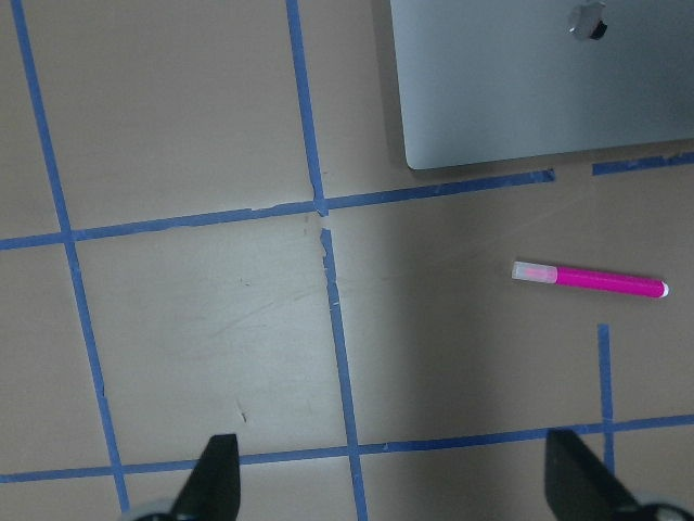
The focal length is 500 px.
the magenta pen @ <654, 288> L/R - Right
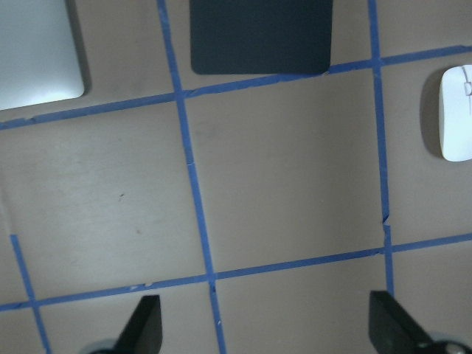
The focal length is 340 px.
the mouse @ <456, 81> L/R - Right
